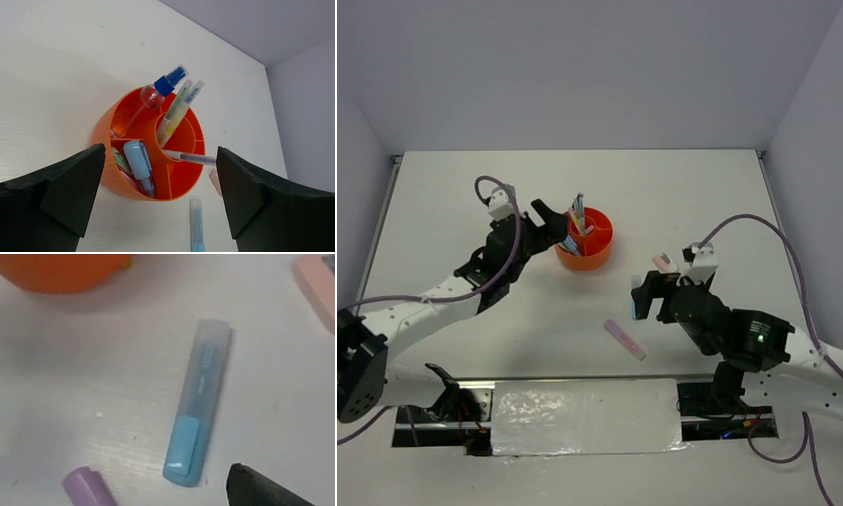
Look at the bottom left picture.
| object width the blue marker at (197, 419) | 2.6 centimetres |
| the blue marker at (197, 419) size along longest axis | 12.0 centimetres |
